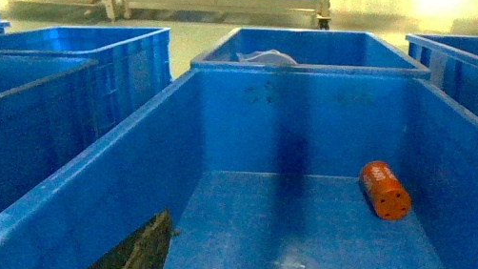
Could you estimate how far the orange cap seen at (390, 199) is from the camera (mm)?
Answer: That's 461 mm.
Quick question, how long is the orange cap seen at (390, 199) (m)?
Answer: close to 0.081 m
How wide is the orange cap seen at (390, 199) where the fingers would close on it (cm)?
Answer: Looks like 4.3 cm.
